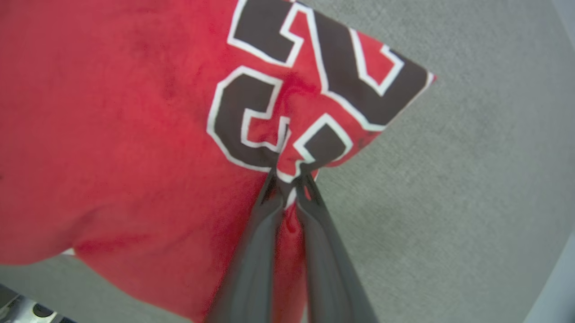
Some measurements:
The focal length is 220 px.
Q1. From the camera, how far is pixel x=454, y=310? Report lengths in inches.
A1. It's about 7.4 inches away.

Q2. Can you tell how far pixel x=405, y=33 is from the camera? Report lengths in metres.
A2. Approximately 0.140 metres.

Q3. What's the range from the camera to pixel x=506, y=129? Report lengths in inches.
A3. Around 7.1 inches.

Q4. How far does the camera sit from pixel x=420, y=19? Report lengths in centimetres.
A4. Approximately 14.3 centimetres.

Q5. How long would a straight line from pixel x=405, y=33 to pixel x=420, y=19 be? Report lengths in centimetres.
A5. It comes to 1.7 centimetres.

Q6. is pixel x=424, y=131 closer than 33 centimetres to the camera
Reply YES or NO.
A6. YES.

